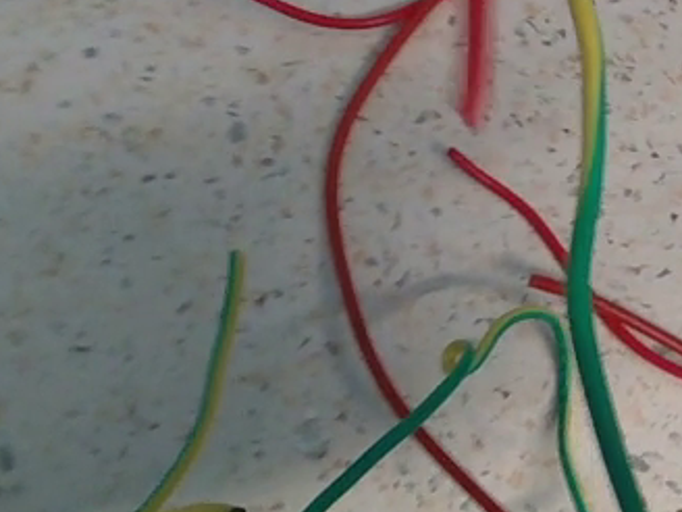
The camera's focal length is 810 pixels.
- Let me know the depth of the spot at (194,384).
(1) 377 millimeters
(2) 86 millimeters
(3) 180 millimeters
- 3
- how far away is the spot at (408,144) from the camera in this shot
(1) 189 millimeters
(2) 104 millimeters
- 1
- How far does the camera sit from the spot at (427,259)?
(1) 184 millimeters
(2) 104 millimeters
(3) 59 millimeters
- 1
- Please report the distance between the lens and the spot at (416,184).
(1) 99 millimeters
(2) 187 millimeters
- 2
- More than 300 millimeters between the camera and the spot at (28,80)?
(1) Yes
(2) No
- 2
